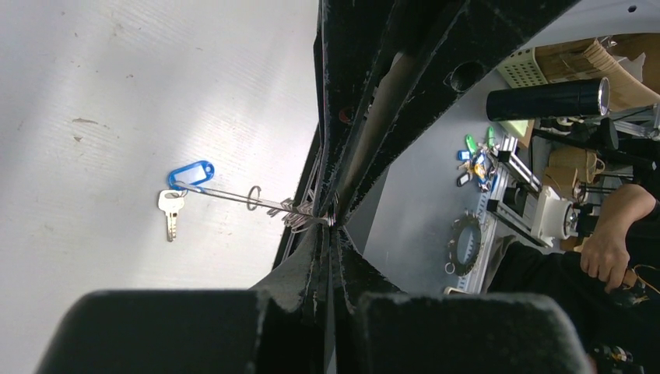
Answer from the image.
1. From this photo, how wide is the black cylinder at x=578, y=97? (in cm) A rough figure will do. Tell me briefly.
The estimated width of the black cylinder at x=578, y=97 is 7 centimetres.
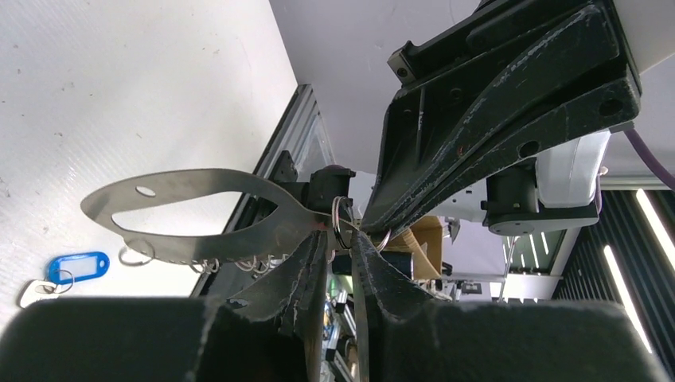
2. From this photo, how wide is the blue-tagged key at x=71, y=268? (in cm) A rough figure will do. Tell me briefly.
The estimated width of the blue-tagged key at x=71, y=268 is 2 centimetres.
